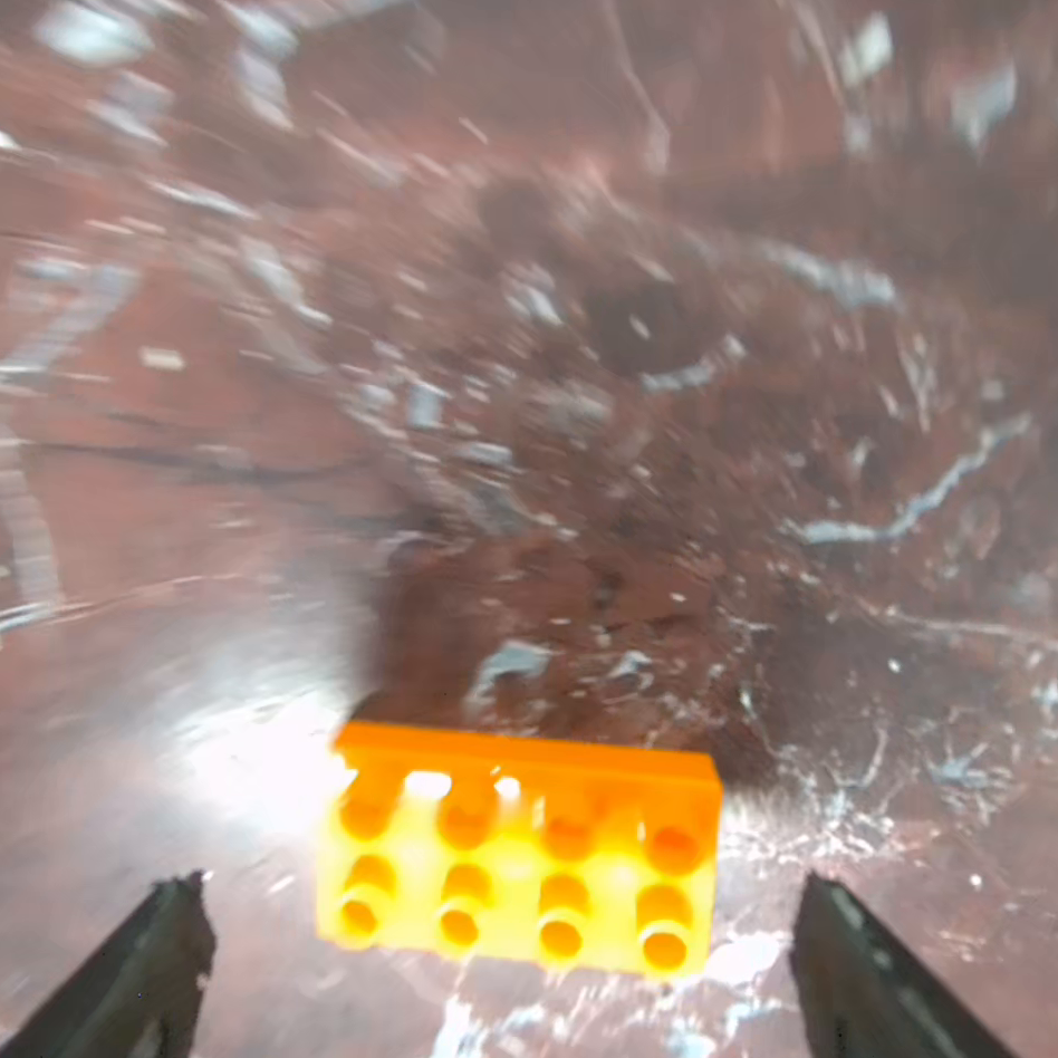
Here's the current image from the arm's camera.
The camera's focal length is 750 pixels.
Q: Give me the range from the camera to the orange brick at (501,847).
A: About 4.5 inches
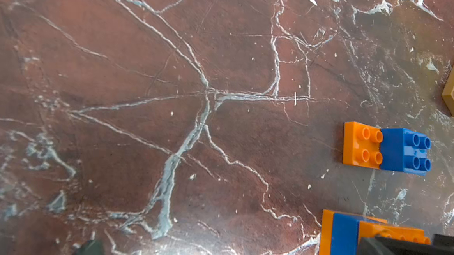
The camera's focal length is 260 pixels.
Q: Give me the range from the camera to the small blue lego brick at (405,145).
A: About 8.0 inches
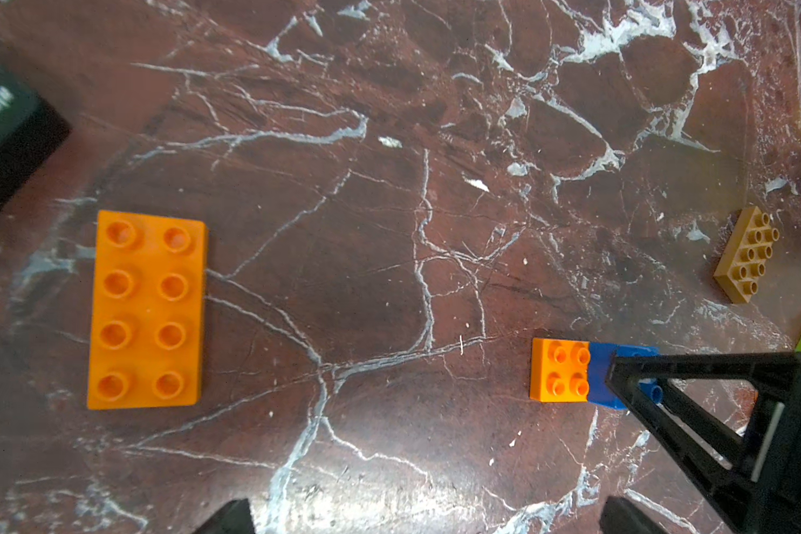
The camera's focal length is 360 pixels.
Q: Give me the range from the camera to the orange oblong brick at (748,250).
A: About 10.3 inches
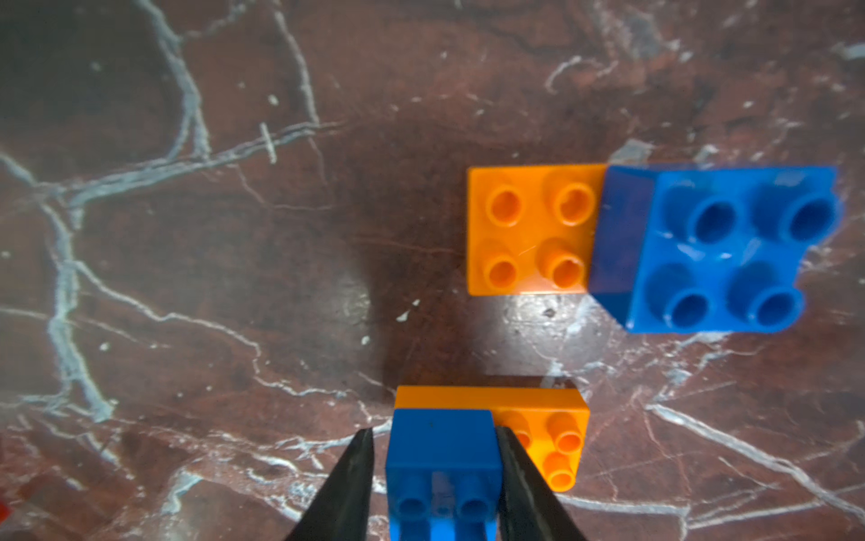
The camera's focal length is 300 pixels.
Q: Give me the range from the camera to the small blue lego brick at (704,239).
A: About 2.2 inches
